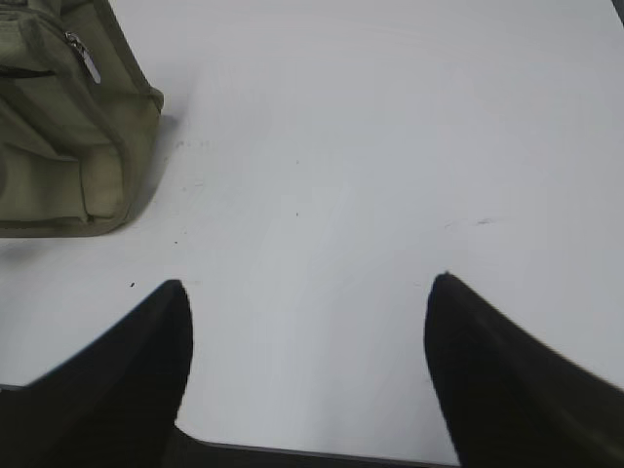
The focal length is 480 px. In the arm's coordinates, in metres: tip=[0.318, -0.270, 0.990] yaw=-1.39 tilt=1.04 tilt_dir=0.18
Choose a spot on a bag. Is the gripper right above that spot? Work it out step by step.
Bag: at (68, 136)
Spot straight below the gripper: (302, 460)
Gap right in the picture ≈ -0.180 m
Gap up in the picture ≈ 0.217 m
Picture right, in the arm's axes = (cos(yaw), sin(yaw)) = (cos(-1.39), sin(-1.39)) = (0.180, -0.984)
Picture up, in the arm's axes = (-sin(yaw), cos(yaw)) = (0.984, 0.180)
Move = gap right × picture right + gap up × picture up = -0.180 × (0.180, -0.984) + 0.217 × (0.984, 0.180) = (0.181, 0.216) m
Target = tip + move = (0.318, -0.270) + (0.181, 0.216) = (0.499, -0.054) m
Distance to move = √(0.181² + 0.216²) = 0.282 m
Lined up (within 0.02 m)? 0.282 ≥ 0.02, so no
